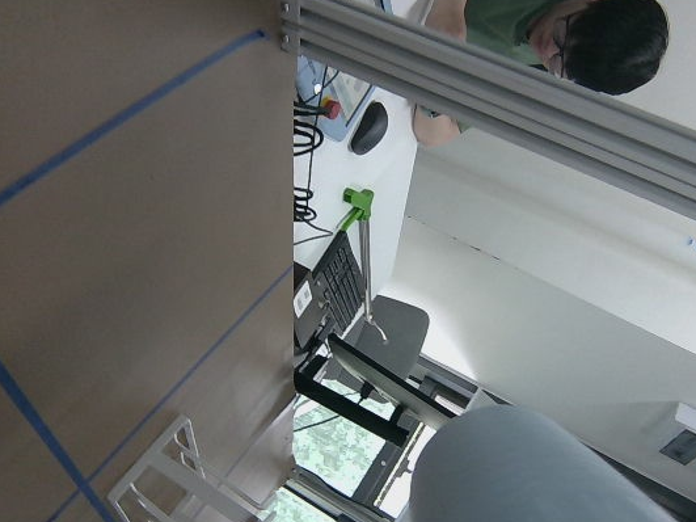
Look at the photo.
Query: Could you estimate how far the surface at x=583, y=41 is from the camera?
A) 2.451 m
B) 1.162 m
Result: B) 1.162 m
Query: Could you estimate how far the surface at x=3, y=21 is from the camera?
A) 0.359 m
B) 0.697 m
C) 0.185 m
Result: A) 0.359 m
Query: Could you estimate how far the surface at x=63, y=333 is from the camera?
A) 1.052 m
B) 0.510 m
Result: B) 0.510 m
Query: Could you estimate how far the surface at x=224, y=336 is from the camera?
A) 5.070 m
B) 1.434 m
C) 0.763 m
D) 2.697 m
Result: C) 0.763 m
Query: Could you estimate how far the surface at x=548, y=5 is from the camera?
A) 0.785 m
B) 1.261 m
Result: B) 1.261 m
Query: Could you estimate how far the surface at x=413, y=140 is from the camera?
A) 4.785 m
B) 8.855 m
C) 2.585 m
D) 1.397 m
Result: D) 1.397 m
